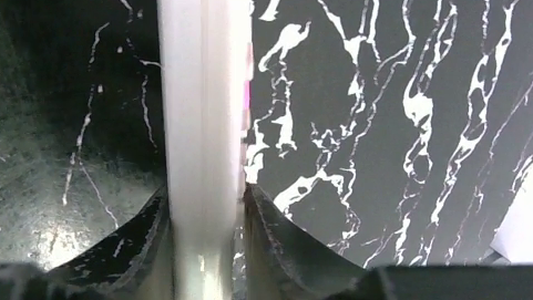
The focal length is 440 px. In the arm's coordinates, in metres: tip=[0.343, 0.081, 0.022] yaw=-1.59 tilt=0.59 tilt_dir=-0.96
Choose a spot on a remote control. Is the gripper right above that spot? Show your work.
Remote control: at (203, 34)
Going straight down, the gripper lands at: (192, 170)
Error right in the picture ≈ -0.016 m (as if seen from straight overhead; perspective puts the point's pixel right of the landing spot)
Error up in the picture ≈ 0.067 m
Picture right, in the arm's axes = (cos(yaw), sin(yaw)) = (cos(-1.59), sin(-1.59)) = (-0.019, -1.000)
Picture up, in the arm's axes = (-sin(yaw), cos(yaw)) = (1.000, -0.019)
Move = error right * picture right + error up * picture up = -0.016 * (-0.019, -1.000) + 0.067 * (1.000, -0.019) = (0.067, 0.015) m
Target = tip + move = (0.343, 0.081) + (0.067, 0.015) = (0.410, 0.096) m
Distance to move = sqrt(0.067^2 + 0.015^2) = 0.069 m
Lined up (within 0.02 m)? 0.069 >= 0.02, so no
